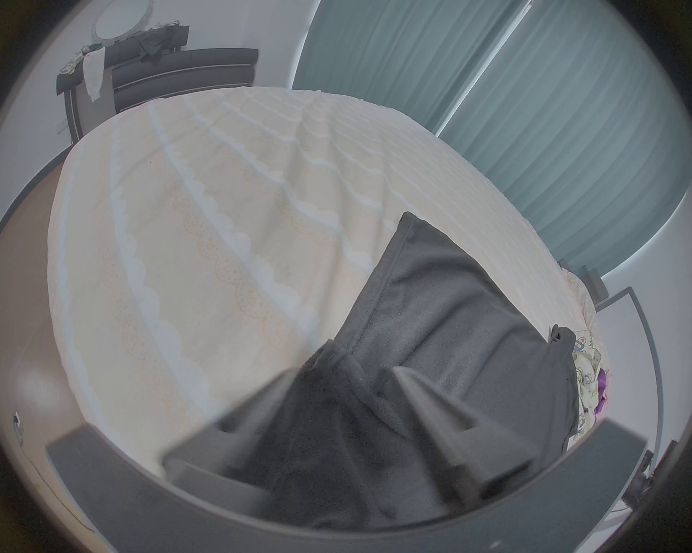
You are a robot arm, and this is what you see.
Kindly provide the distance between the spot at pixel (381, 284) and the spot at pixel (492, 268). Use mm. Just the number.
252
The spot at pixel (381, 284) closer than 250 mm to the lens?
yes
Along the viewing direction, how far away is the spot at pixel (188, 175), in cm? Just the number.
14.4
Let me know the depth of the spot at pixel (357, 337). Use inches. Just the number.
4.9
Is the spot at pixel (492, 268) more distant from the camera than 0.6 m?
no
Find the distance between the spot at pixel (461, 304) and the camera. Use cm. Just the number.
18.4
